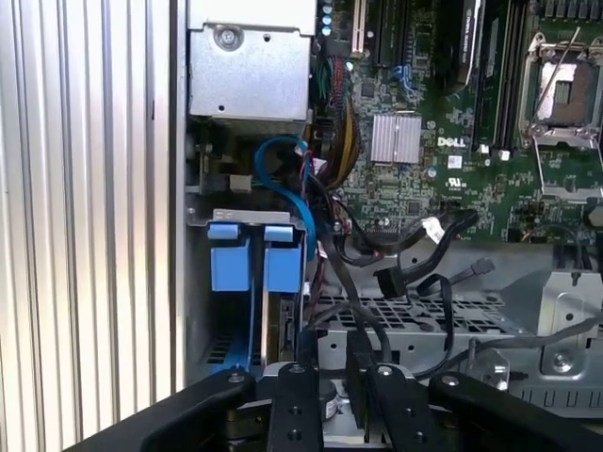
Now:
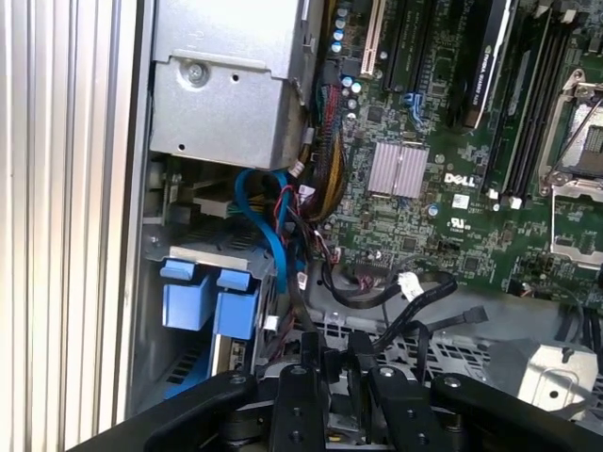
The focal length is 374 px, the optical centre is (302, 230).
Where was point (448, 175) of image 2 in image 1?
[440, 139]
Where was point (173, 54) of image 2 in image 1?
[207, 21]
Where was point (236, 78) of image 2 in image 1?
[267, 39]
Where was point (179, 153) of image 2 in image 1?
[219, 115]
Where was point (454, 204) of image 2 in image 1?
[449, 165]
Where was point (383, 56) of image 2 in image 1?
[370, 34]
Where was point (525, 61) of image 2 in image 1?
[495, 27]
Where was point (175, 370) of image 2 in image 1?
[212, 353]
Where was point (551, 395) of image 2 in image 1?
[567, 317]
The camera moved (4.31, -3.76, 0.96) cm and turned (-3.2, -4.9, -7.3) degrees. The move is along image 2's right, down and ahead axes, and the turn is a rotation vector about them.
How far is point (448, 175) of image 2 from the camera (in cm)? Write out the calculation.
Match in image 1: (440, 139)
Lens distortion: small
Without the rotation = (440, 139) rotated by (3.2, 4.9, 7.3) degrees = (492, 134)
Disparity in x = 492 − 448 = 44 px
Pixels from centre = 492 − 302 = 190 px
Depth = (focal length × move right − pixels from centre × move ahead) ÷ disparity = (374 × 4.31 − 190 × 0.96) ÷ 44 = (1611.94 − 182.4) ÷ 44 = 1429.54 ÷ 44 = 32.5 cm
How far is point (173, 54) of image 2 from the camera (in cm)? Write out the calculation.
Match in image 1: (207, 21)
Lens distortion: small
Without the rotation = (207, 21) rotated by (3.2, 4.9, 7.3) degrees = (267, -13)
Disparity in x = 267 − 173 = 94 px
Pixels from centre = 267 − 302 = -35 px
Depth = (focal length × move right − pixels from centre × move ahead) ÷ disparity = (374 × 4.31 − (-35) × 0.96) ÷ 94 = (1611.94 − (-33.6)) ÷ 94 = 1645.54 ÷ 94 = 17.5 cm
